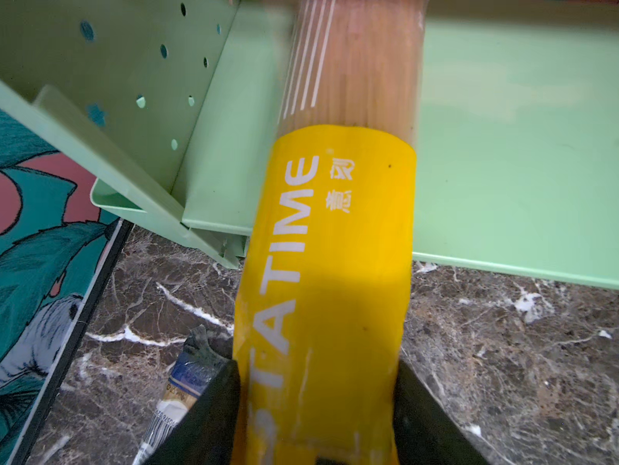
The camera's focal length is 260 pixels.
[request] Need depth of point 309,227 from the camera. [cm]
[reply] 8.5 centimetres
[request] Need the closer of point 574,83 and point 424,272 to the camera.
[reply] Point 574,83
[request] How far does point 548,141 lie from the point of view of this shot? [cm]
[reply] 14.6 centimetres
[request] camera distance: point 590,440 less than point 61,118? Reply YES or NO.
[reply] NO
